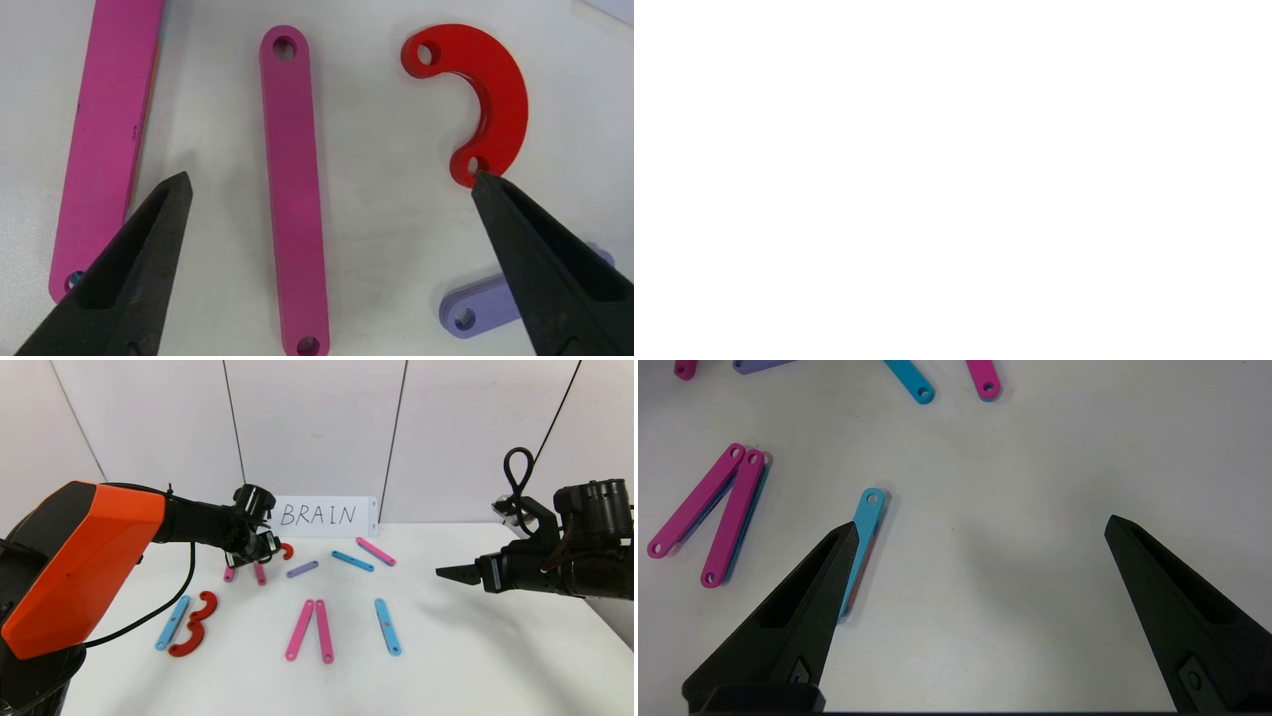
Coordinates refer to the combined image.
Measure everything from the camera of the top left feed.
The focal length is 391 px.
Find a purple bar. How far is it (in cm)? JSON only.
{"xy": [479, 309], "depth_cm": 16.6}
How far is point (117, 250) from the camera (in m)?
0.088
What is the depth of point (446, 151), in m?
0.167
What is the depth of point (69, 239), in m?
0.126
